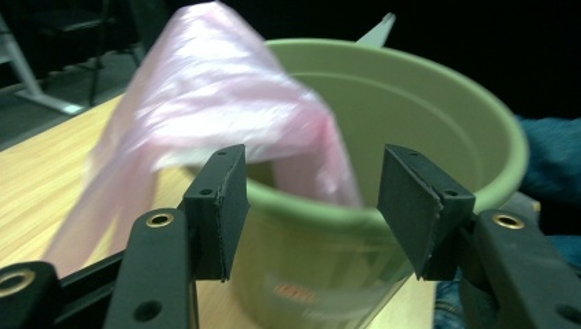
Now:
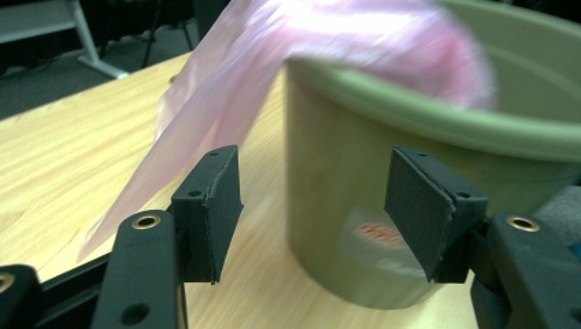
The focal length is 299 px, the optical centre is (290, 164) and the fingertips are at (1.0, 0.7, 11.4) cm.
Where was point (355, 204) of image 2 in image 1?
[268, 271]
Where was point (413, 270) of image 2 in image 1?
[335, 316]
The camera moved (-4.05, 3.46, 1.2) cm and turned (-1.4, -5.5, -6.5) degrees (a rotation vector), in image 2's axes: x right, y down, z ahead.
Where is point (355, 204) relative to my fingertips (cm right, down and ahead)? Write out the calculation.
In image 1: (268, 271)
Lens distortion: small
Corrected for the turn = (268, 271) rotated by (1.4, 5.5, 6.5) degrees = (285, 261)
Shift in x = 285 − 355 = -70 px
Pixels from centre = 285 − 290 = -5 px
Depth = (focal length × move right − pixels from centre × move ahead) ÷ shift = (299 × (-4.05) − (-5) × 1.2) ÷ (-70) = (-1210.95 − (-6)) ÷ (-70) = -1204.95 ÷ (-70) = 17.2 cm
Right of the camera = (x − centre x) × depth ÷ focal length = (355 − 290) × 17.2 ÷ 299 = 3.7 cm
Down from the camera = (y − centre y) × depth ÷ focal length = (204 − 164) × 17.2 ÷ 299 = 2.3 cm
From the fingertips = (right, down, depth) − fingertips = (3.7, 2.3, 17.2) − (1.0, 0.7, 11.4) = (2.7, 1.6, 5.8) cm
Would the fingertips close on that exact spot? no
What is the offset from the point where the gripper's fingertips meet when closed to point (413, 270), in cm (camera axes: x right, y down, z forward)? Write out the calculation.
In image 1: (335, 316)
Lens distortion: small
Corrected for the turn = (335, 316) rotated by (1.4, 5.5, 6.5) degrees = (347, 315)
Shift in x = 347 − 413 = -66 px
Pixels from centre = 347 − 290 = 57 px
Depth = (focal length × move right − pixels from centre × move ahead) ÷ shift = (299 × (-4.05) − 57 × 1.2) ÷ (-66) = (-1210.95 − 68.4) ÷ (-66) = -1279.35 ÷ (-66) = 19.4 cm
Right of the camera = (x − centre x) × depth ÷ focal length = (413 − 290) × 19.4 ÷ 299 = 8.0 cm
Down from the camera = (y − centre y) × depth ÷ focal length = (270 − 164) × 19.4 ÷ 299 = 6.9 cm
From the fingertips = (right, down, depth) − fingertips = (8.0, 6.9, 19.4) − (1.0, 0.7, 11.4) = (7.0, 6.2, 8.0) cm
Would the fingertips close on that exact spot? no
